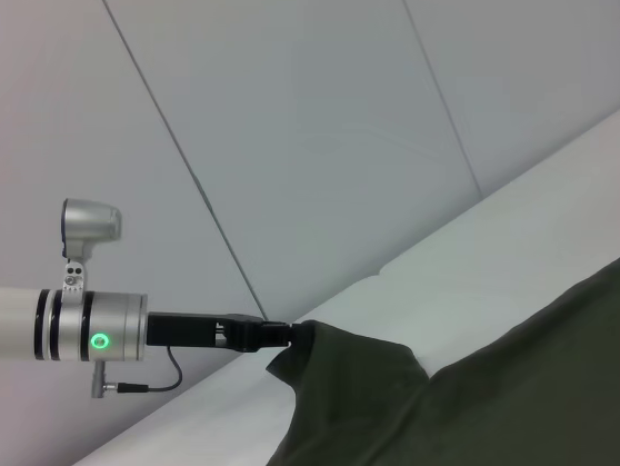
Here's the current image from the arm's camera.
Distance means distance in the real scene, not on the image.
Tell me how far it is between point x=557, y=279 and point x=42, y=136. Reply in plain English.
The Euclidean distance from point x=557, y=279 to point x=42, y=136 measures 56.7 cm.
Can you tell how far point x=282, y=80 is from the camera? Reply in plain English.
In this image, the depth of point x=282, y=80 is roughly 87.4 cm.
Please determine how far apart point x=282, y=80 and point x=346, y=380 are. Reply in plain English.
The real-world distance between point x=282, y=80 and point x=346, y=380 is approximately 44.0 cm.
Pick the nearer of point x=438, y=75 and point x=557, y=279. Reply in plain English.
Comparing point x=438, y=75 with point x=557, y=279, the nearer to the camera is point x=557, y=279.
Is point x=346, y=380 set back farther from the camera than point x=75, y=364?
nope
